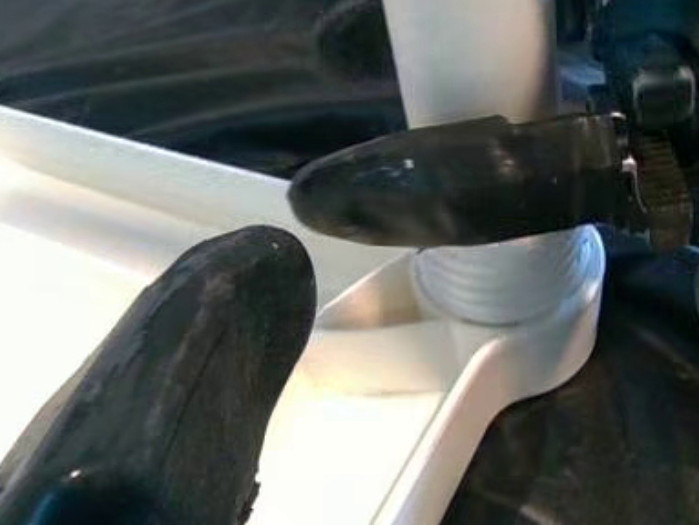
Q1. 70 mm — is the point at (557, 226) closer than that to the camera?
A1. no

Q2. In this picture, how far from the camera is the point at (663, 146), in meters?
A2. 0.135 m

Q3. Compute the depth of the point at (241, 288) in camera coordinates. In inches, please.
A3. 3.2 in

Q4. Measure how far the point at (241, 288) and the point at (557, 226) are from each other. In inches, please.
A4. 3.1 in

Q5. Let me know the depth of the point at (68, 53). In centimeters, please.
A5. 38.5 cm

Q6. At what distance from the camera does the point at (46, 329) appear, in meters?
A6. 0.259 m

